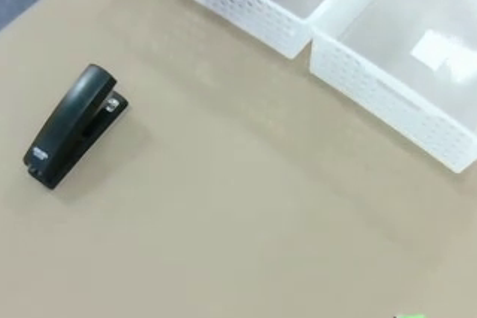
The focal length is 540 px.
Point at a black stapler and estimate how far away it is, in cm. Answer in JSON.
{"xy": [91, 103], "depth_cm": 48.8}
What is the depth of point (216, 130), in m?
0.534
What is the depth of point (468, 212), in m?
0.496
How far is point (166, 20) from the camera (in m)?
0.593
